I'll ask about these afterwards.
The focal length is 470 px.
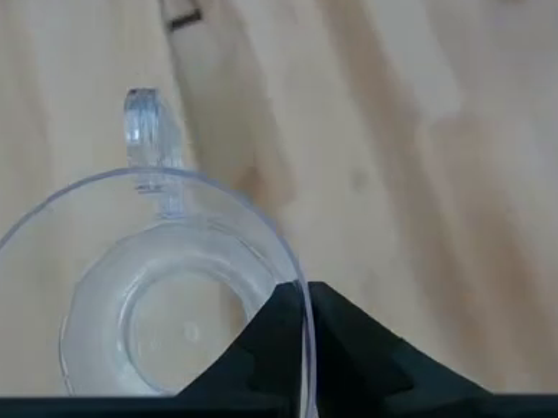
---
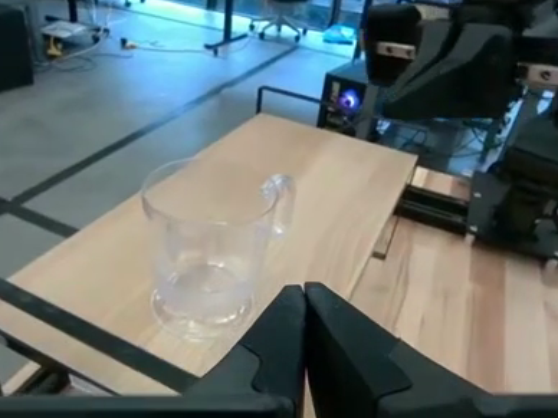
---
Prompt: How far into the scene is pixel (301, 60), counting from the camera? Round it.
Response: It's about 172 in away.

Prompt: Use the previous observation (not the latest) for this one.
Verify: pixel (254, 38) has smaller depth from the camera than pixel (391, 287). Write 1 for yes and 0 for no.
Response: 0

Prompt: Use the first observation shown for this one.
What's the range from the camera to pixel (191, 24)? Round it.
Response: It's about 18 in away.

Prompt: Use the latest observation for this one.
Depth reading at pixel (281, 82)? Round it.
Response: Its depth is about 148 in.

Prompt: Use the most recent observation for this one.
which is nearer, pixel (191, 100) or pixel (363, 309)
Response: Pixel (363, 309) is the nearer one.

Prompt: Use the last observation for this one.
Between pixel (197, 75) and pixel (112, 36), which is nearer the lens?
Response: Pixel (197, 75) is in front.

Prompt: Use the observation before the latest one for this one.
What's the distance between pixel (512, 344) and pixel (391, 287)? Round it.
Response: My estimate is 4 in.

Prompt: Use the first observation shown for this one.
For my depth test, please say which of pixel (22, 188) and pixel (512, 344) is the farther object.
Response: I think pixel (512, 344).

